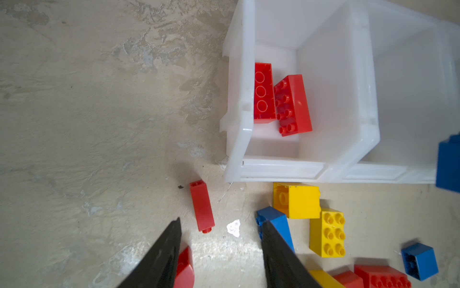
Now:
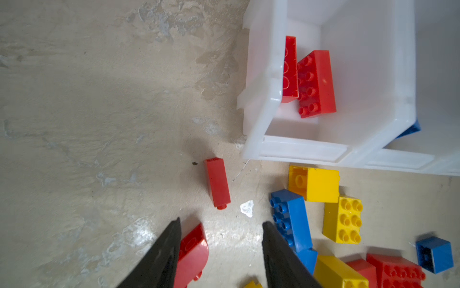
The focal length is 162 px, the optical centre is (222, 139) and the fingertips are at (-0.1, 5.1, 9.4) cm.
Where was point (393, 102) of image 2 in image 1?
[358, 124]
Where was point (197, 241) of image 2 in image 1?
[184, 266]
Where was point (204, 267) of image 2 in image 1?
out of view
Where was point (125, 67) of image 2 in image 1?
[111, 99]
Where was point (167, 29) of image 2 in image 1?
[151, 60]
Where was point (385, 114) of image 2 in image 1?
[353, 134]
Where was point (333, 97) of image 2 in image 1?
[308, 117]
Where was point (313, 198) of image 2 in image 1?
[295, 215]
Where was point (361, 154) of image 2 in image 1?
[337, 170]
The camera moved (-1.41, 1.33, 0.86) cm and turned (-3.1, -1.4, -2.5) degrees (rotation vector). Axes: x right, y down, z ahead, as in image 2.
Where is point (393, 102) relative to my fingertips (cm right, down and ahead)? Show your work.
Match in image 1: (358, 124)
Lens distortion: small
With the camera's turn undone = (358, 124) rotated by (3.1, 1.4, 2.5) degrees = (366, 121)
Parallax in x = 366 − 393 = -27 px
Pixels from centre = 366 − 222 = 144 px
Depth = (focal length × move right − pixels from centre × move ahead) ÷ parallax = (162 × (-1.41) − 144 × 0.86) ÷ (-27) = (-228.42 − 123.84) ÷ (-27) = -352.26 ÷ (-27) = 13.0 cm
Right of the camera ≈ 13.8 cm
Down from the camera ≈ -2.8 cm
From the fingertips = (right, down, depth) − fingertips = (13.8, -2.8, 13.0) − (-0.1, 5.1, 9.4) = (13.9, -7.9, 3.6) cm
Between the fingers? no
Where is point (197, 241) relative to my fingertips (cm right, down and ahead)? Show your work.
Match in image 1: (184, 266)
Lens distortion: small
With the camera's turn undone = (184, 266) rotated by (3.1, 1.4, 2.5) degrees = (184, 250)
Parallax in x = 184 − 197 = -13 px
Pixels from centre = 184 − 222 = -38 px
Depth = (focal length × move right − pixels from centre × move ahead) ÷ parallax = (162 × (-1.41) − (-38) × 0.86) ÷ (-13) = (-228.42 − (-32.68)) ÷ (-13) = -195.74 ÷ (-13) = 15.1 cm
Right of the camera ≈ -2.3 cm
Down from the camera ≈ 9.0 cm
From the fingertips = (right, down, depth) − fingertips = (-2.3, 9.0, 15.1) − (-0.1, 5.1, 9.4) = (-2.2, 3.9, 5.7) cm
Between the fingers? no
